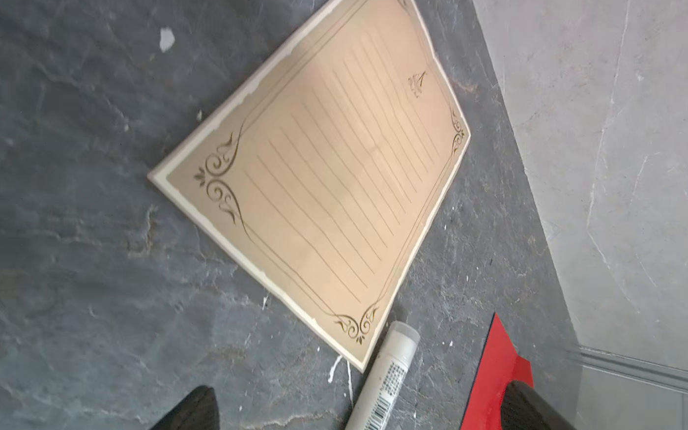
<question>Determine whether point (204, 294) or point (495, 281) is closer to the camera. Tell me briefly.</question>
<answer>Going with point (204, 294).</answer>
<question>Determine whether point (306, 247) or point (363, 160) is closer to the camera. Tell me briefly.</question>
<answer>Going with point (306, 247).</answer>
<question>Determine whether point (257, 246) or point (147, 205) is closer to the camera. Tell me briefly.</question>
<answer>Going with point (147, 205).</answer>
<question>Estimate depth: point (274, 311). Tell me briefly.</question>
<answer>Roughly 20.0 cm from the viewpoint.</answer>
